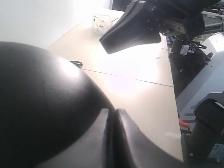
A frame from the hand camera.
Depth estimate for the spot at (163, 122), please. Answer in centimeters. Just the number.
60
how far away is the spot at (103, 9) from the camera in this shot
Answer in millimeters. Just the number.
1749
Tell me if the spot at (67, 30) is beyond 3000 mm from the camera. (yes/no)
no
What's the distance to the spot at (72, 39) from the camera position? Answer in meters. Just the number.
1.12
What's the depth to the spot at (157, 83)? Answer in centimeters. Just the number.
78
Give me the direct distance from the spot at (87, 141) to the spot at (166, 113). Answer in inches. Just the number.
23
